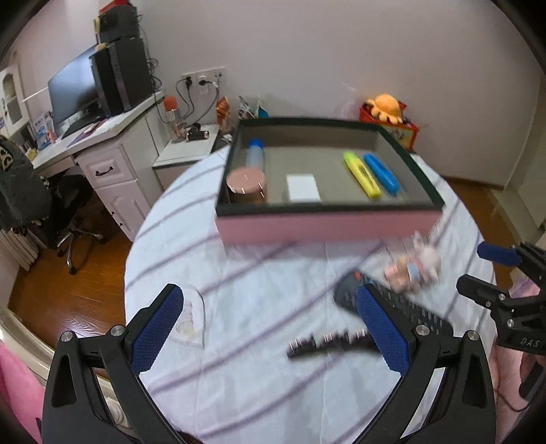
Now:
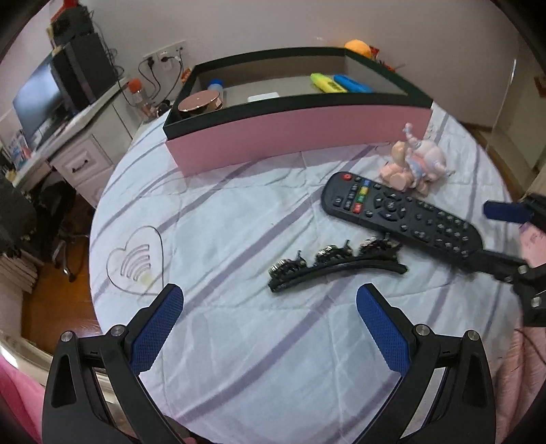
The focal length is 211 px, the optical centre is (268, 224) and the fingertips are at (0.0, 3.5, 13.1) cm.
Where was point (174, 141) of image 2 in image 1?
[224, 221]
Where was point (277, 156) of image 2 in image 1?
[305, 244]
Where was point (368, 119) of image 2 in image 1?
[386, 223]
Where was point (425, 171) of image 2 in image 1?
[420, 275]
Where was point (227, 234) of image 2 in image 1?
[258, 309]
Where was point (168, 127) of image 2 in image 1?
[219, 208]
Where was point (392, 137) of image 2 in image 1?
[402, 234]
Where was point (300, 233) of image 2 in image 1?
[314, 318]
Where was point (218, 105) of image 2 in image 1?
[261, 189]
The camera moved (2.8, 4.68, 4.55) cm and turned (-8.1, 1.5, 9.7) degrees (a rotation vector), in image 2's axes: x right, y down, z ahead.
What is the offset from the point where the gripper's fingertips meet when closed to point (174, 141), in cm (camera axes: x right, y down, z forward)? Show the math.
In image 1: (224, 221)
Lens distortion: too large to triangulate
Depth ≈ 16.1 cm
Right of the camera ≈ -8.1 cm
Down from the camera ≈ -7.3 cm
Offset = (right, down, depth) − fingertips = (-8.1, -7.3, 16.1) − (0.0, 3.5, 13.1) = (-8.1, -10.8, 3.0) cm
Between the fingers? no
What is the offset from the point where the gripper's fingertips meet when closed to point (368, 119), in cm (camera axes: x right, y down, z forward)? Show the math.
In image 1: (386, 223)
Lens distortion: too large to triangulate
Depth ≈ 16.8 cm
Right of the camera ≈ 9.7 cm
Down from the camera ≈ -10.2 cm
Offset = (right, down, depth) − fingertips = (9.7, -10.2, 16.8) − (0.0, 3.5, 13.1) = (9.7, -13.7, 3.7) cm
Between the fingers? no
